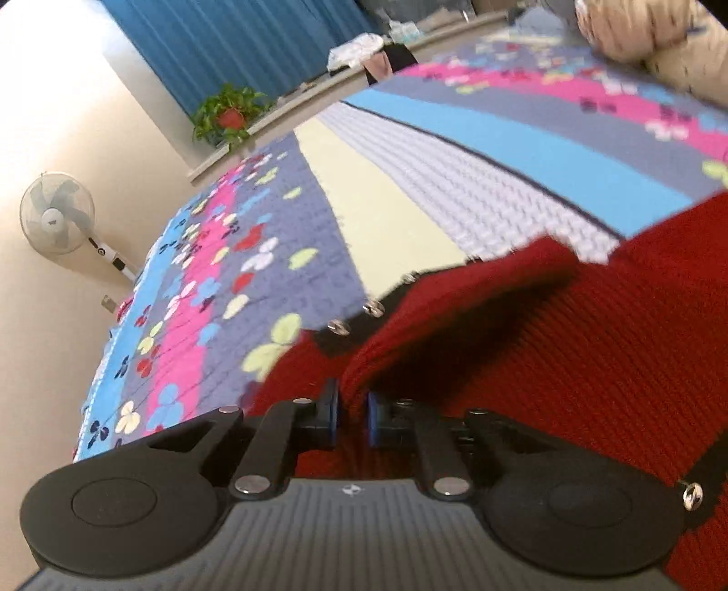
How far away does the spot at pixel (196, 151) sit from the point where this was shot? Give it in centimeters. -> Maybe 168.7 cm.
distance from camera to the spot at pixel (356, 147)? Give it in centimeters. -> Its depth is about 61.5 cm.
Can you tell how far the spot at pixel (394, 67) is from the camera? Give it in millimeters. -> It's about 1373 mm away.
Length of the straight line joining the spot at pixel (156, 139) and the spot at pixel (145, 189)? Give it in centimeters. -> They're about 27.8 cm apart.
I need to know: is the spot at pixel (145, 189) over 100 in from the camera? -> no
